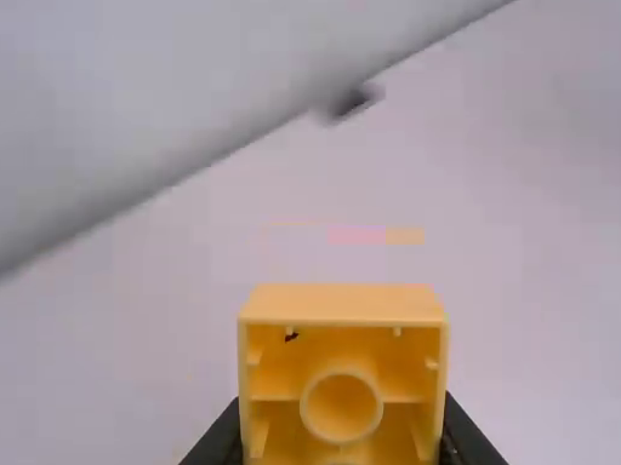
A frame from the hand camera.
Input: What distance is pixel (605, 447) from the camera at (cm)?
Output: 27.8
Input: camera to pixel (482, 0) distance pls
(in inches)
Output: 23.6
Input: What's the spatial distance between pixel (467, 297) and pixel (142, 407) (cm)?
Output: 23.7
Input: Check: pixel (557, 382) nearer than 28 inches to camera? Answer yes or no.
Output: Yes.
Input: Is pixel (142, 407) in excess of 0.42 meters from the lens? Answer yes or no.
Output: No.
